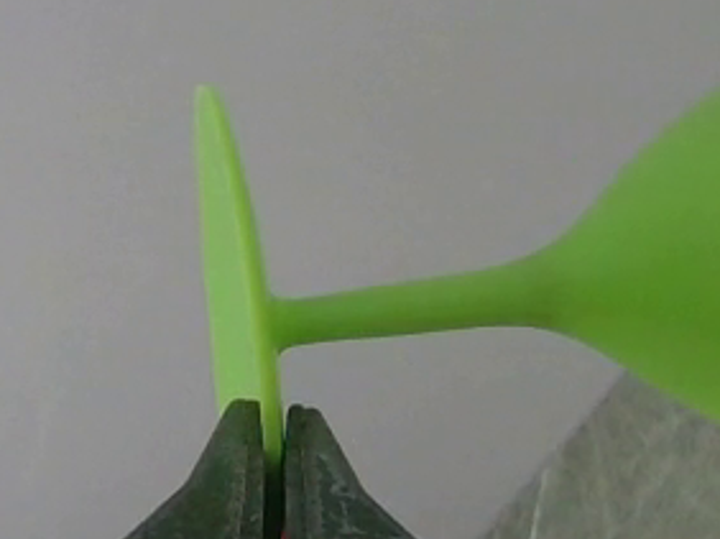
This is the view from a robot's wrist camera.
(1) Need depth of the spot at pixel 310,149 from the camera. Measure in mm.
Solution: About 400 mm.
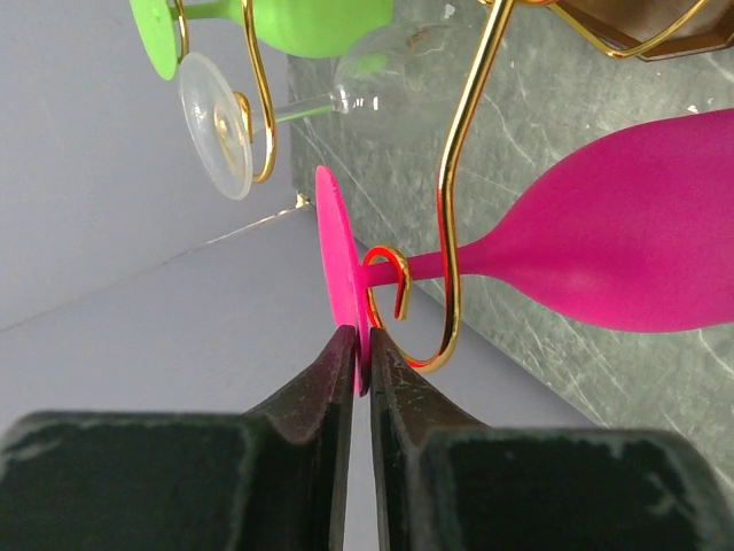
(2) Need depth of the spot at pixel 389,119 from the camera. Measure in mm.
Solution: About 269 mm.
